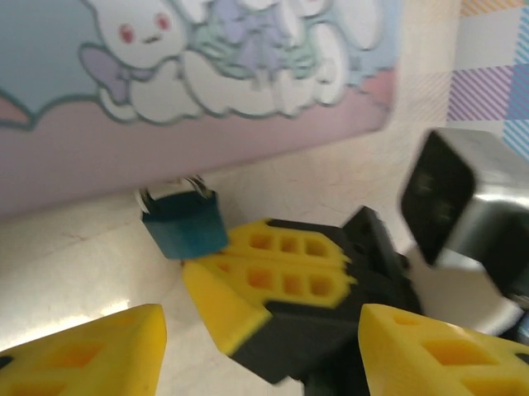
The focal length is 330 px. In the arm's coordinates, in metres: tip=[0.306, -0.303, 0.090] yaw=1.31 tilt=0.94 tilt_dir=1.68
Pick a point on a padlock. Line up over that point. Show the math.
Padlock: pixel (186, 224)
Spot straight below the gripper: (133, 269)
Error right in the image ≈ -0.005 m (measured parallel to the ground, though from here the point appears right of the landing spot)
Error up in the image ≈ 0.026 m
Image right, in the arm's axes = (cos(yaw), sin(yaw)) = (cos(1.31), sin(1.31)) = (0.258, 0.966)
Image up, in the arm's axes = (-sin(yaw), cos(yaw)) = (-0.966, 0.258)
Move = error right × image right + error up × image up = -0.005 × (0.258, 0.966) + 0.026 × (-0.966, 0.258) = (-0.026, 0.002) m
New position = tip + move = (0.306, -0.303) + (-0.026, 0.002) = (0.280, -0.301) m
Distance to move = √((-0.026)² + 0.002²) = 0.026 m
Lined up already (within 0.02 m)? 0.026 ≥ 0.02, so no
